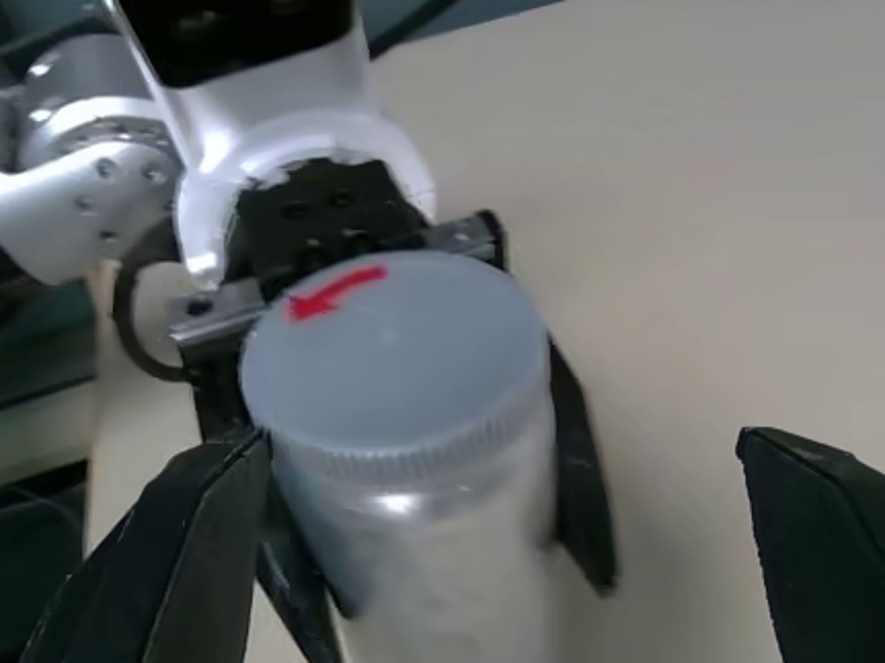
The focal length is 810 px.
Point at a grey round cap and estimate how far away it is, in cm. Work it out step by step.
Pixel: (397, 368)
Endpoints: (243, 367), (547, 367)
Size in pixels = 547 - 243 = 304 px
True size ~ 5.0 cm
Depth = focal length * true size / size in pixels = 810 * 5.0 / 304 = 13.3 cm
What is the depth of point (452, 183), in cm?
49.6
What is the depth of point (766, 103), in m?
0.506
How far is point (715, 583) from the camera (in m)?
0.277
